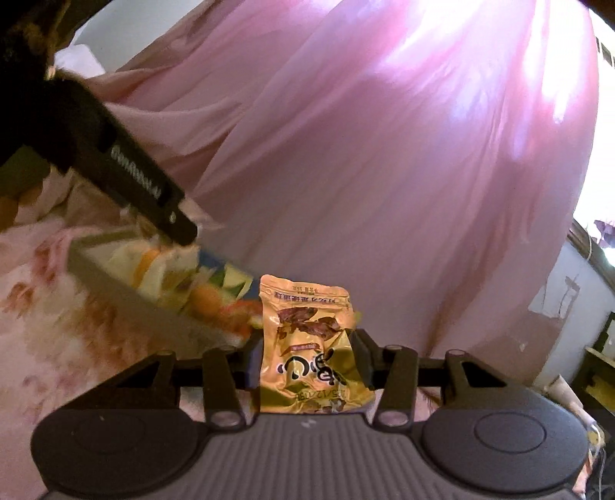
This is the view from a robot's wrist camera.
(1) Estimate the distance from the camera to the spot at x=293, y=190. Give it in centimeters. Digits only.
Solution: 51.9
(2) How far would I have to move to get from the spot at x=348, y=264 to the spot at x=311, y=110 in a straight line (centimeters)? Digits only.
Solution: 31.8
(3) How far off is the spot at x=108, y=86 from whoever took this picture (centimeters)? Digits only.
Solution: 36.0
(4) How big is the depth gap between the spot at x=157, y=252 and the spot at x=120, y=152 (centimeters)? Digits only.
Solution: 17.0
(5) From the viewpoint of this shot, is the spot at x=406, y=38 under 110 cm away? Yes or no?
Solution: yes
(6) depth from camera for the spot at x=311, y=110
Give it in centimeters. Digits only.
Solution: 51.5
